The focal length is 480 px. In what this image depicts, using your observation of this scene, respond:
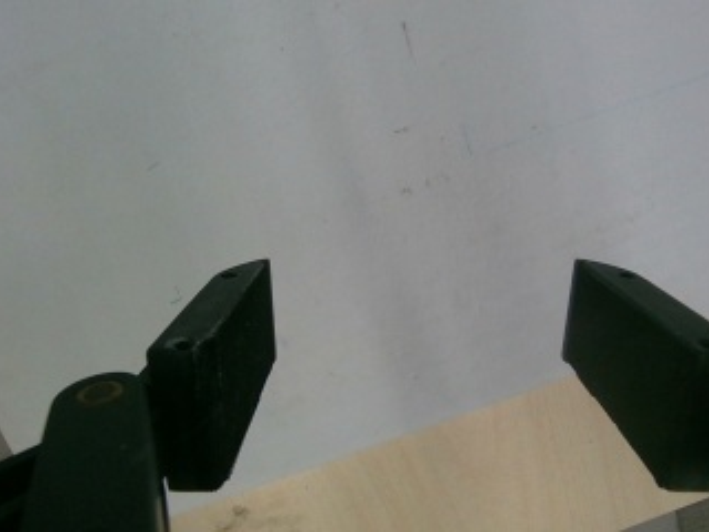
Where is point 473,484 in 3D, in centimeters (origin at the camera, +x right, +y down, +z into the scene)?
(6.8, 12.5, 27.3)

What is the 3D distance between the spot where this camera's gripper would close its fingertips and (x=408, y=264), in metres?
0.116

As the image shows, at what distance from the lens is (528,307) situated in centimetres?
23.4

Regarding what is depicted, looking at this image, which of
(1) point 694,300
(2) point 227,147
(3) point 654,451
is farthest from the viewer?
(1) point 694,300

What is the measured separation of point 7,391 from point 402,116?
221mm

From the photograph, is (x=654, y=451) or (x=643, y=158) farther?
(x=643, y=158)

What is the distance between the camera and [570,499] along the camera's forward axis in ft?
0.915

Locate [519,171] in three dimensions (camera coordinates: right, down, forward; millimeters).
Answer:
(78, -44, 222)

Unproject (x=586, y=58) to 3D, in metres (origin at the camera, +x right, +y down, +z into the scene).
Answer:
(0.106, -0.095, 0.215)

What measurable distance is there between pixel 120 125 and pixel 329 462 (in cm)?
18.4

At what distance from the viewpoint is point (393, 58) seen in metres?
0.211

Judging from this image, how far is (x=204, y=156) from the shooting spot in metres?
0.215

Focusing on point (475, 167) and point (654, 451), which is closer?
point (654, 451)

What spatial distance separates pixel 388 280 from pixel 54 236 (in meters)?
0.150

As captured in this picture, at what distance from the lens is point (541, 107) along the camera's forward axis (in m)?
0.218

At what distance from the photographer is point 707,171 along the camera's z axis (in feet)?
0.744

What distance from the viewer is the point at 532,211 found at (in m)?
0.226

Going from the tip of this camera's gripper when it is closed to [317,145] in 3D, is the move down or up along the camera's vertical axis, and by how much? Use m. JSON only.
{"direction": "up", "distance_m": 0.060}

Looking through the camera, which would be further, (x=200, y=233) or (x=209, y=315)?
(x=200, y=233)

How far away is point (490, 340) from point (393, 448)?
0.277 feet

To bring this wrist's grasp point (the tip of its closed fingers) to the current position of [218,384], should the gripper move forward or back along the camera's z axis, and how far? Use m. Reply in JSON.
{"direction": "back", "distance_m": 0.036}

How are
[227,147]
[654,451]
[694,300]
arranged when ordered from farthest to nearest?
[694,300], [227,147], [654,451]

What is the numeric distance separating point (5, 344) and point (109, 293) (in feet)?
0.173

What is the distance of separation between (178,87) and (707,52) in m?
0.243

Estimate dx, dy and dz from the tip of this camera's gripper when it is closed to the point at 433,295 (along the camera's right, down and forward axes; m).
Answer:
(0.024, 0.008, 0.118)

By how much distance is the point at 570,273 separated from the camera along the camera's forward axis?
0.761ft

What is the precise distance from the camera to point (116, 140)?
212mm
